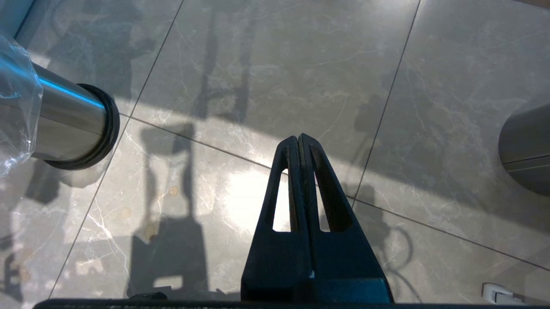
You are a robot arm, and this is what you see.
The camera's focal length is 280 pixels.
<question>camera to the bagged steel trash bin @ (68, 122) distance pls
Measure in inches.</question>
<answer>23.4 in, roughly.</answer>
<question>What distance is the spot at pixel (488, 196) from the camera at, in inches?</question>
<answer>Looks like 24.9 in.</answer>
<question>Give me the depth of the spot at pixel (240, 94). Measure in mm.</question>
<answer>706 mm from the camera.</answer>
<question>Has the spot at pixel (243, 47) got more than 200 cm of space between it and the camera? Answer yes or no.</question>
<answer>no</answer>
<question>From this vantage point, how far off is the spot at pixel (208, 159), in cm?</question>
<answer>The depth is 68.8 cm.</answer>
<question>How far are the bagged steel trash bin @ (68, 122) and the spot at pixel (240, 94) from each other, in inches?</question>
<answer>The distance is about 15.1 in.</answer>
